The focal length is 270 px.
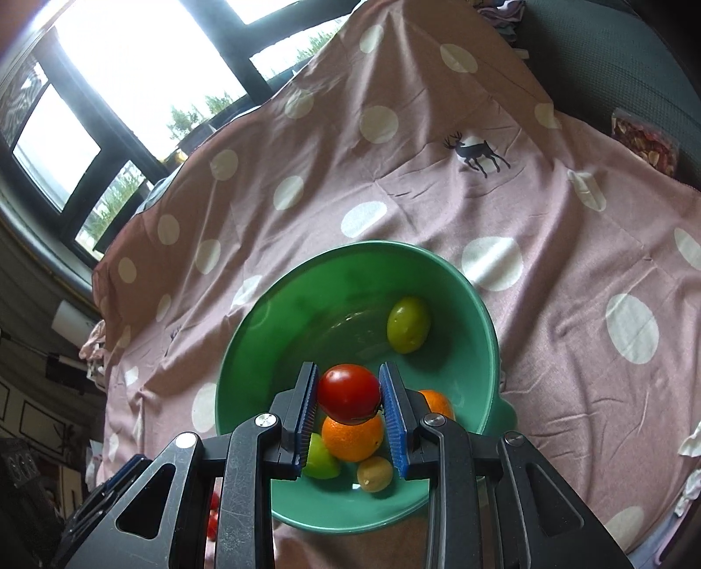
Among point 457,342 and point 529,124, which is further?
point 529,124

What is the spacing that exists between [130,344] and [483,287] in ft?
2.527

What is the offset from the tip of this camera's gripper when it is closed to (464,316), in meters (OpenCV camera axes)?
(0.075, -0.026, 0.038)

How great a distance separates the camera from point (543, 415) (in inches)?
5.72

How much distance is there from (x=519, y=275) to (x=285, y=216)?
36.6 centimetres

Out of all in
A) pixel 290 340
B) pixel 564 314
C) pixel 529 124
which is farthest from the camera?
pixel 529 124

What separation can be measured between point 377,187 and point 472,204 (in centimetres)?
15.1

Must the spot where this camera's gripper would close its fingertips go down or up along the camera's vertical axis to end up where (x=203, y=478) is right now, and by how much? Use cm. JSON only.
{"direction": "down", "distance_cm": 2.0}

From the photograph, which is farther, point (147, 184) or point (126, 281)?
point (147, 184)

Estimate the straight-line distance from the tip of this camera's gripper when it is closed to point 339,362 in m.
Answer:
0.123

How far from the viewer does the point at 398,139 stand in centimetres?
37.3

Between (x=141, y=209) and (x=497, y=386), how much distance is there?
0.742 metres

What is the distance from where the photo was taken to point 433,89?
313 mm

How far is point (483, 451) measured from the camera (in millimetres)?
68

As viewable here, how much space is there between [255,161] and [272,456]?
21.20 inches

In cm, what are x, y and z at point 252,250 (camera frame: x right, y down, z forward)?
(-16.6, -8.7, 43.8)

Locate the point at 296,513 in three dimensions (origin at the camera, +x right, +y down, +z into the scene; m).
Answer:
(-0.032, 0.128, 0.123)

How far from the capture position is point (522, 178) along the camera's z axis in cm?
27.8

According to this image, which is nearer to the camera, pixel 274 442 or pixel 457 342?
pixel 274 442

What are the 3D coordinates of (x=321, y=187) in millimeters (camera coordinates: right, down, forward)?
(-47, -193, 431)

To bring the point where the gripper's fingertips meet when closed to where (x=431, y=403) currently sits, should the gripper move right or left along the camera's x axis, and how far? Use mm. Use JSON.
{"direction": "right", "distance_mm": 51}

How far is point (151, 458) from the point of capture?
0.283m

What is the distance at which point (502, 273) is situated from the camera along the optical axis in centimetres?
22.5

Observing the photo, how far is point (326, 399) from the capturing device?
0.110m

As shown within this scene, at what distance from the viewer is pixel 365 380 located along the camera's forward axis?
11.1cm

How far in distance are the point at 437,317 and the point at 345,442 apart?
11.8 centimetres

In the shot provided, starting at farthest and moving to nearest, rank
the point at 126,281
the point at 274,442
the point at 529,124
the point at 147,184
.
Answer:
the point at 147,184 > the point at 126,281 > the point at 529,124 > the point at 274,442
